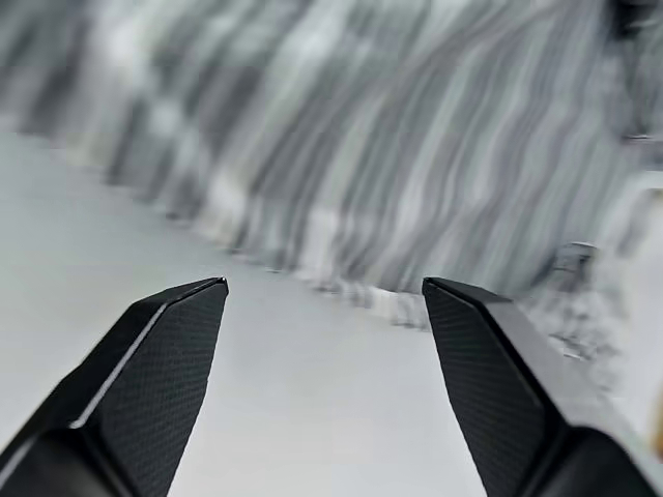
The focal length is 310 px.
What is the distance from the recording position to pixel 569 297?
0.245 meters

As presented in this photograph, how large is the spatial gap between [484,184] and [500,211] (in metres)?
0.025

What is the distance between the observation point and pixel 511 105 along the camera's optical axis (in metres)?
0.196

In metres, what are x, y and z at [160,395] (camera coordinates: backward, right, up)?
(-0.066, -0.035, -0.027)

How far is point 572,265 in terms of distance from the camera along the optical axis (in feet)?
0.794

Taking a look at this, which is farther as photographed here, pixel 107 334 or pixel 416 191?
pixel 416 191

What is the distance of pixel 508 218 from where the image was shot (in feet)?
0.702

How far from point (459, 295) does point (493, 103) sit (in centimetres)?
16.8

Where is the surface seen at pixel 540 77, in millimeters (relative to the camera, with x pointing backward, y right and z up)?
(-202, 136, 122)

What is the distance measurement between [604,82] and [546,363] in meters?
0.285

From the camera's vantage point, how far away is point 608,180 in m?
0.249

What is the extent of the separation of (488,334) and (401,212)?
0.124m

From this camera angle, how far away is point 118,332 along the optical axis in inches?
2.44

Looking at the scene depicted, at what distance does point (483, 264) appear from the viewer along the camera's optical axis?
0.712 ft

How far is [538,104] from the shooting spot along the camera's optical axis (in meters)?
0.206

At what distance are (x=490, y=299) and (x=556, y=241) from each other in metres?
0.213

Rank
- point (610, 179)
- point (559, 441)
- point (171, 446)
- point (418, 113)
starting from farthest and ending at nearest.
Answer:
point (610, 179)
point (418, 113)
point (171, 446)
point (559, 441)

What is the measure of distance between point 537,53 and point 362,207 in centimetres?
15.5

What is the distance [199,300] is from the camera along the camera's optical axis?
0.085 meters

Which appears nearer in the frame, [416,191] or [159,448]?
[159,448]

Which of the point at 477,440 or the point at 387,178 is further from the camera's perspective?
the point at 387,178

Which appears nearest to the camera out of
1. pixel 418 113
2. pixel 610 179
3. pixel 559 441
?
pixel 559 441

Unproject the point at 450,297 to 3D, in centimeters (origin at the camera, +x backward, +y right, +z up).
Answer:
(-8.2, 3.1, -0.8)
